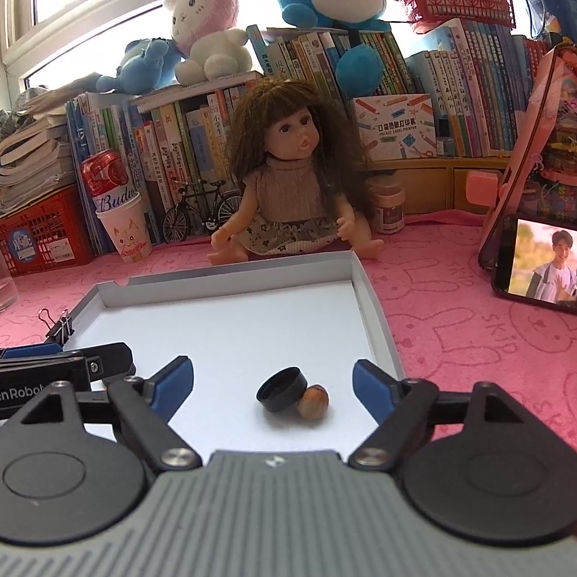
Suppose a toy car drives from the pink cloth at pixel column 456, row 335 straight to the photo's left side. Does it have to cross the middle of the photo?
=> yes
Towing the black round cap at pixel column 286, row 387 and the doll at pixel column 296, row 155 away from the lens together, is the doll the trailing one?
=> no
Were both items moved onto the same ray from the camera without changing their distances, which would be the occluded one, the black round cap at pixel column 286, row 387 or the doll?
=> the doll
